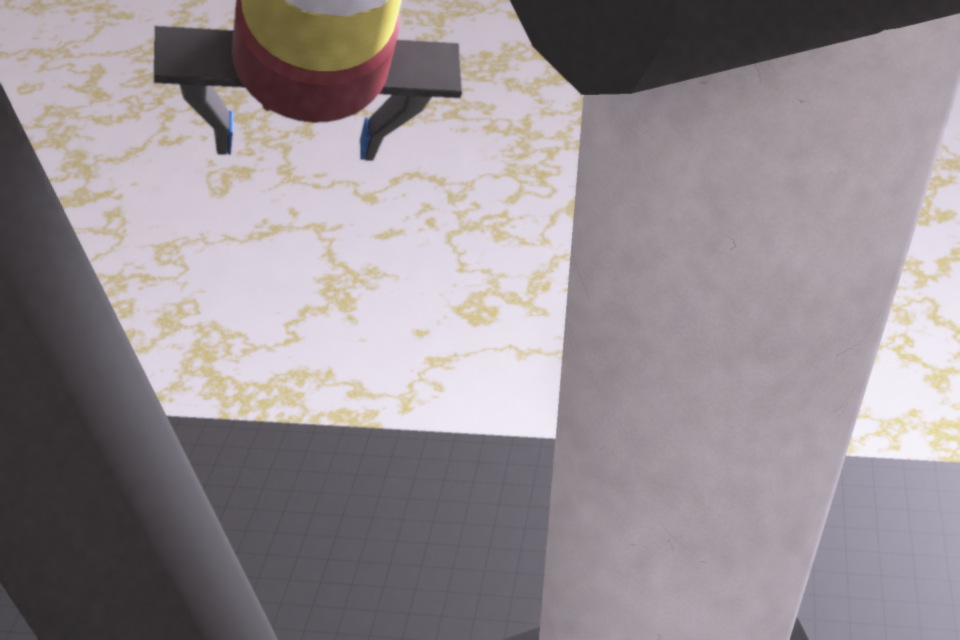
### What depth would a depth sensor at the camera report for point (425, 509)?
Roughly 74 centimetres from the viewpoint.

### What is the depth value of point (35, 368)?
Approximately 30 centimetres.

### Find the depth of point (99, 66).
About 329 centimetres from the camera.

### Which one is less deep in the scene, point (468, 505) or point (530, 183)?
Point (468, 505) is the nearer one.

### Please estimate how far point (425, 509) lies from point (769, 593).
My estimate is 43 centimetres.

